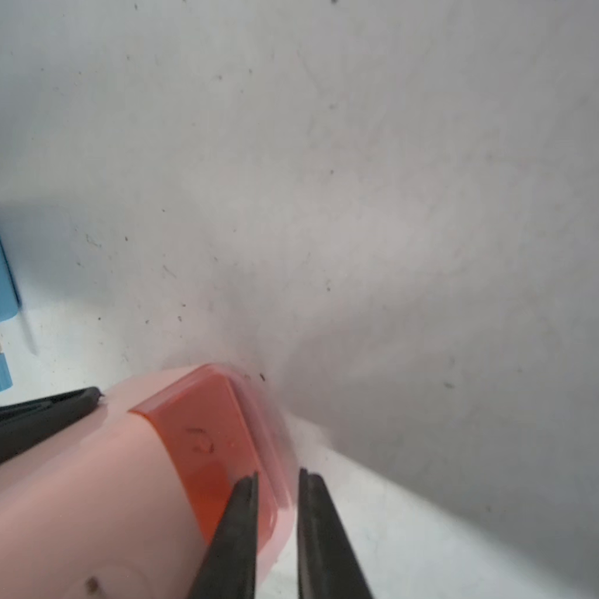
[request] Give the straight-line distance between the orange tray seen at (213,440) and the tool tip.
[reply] 0.024 m
